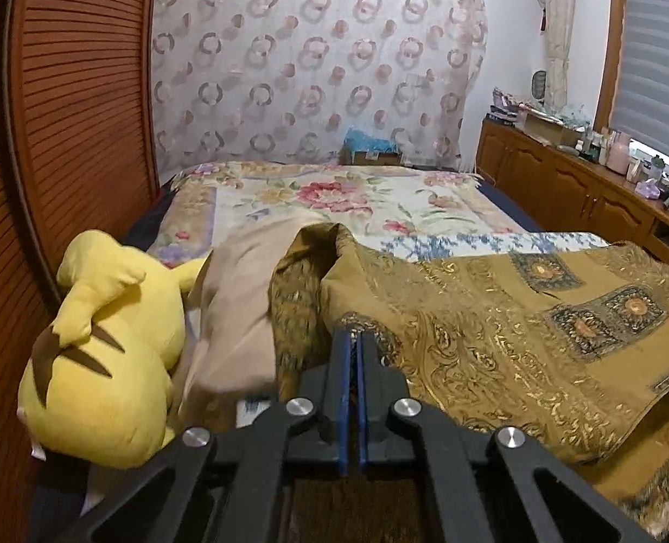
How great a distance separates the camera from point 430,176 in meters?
1.52

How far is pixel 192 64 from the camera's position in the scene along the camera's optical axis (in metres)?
1.61

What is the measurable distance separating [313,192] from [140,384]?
102.6 cm

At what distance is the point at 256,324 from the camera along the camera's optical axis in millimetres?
273

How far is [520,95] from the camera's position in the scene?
2.06m

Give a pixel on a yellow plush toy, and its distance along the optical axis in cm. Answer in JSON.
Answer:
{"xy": [103, 356], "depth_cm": 36.0}

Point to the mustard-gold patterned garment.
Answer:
(521, 329)

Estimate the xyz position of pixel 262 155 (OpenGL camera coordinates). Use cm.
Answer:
(-47.7, 74.8, -205.0)

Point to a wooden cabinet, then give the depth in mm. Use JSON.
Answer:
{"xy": [575, 198], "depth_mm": 1412}

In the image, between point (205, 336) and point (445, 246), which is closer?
point (205, 336)

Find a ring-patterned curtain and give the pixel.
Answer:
(314, 52)

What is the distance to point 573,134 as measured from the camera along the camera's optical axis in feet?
4.87

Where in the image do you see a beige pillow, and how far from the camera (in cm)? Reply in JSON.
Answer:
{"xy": [244, 307], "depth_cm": 28.8}

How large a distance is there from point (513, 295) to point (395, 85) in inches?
79.49

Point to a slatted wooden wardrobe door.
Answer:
(59, 112)

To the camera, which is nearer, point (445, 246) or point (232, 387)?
point (232, 387)

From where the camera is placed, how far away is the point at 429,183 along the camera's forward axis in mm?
1455

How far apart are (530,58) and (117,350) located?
2922mm

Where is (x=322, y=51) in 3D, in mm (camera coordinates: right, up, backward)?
(-96, 1346, -1731)

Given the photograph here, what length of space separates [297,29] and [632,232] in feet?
7.00

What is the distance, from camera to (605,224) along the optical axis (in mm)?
1230

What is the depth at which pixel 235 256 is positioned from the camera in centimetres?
34.9

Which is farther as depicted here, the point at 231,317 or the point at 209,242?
the point at 209,242
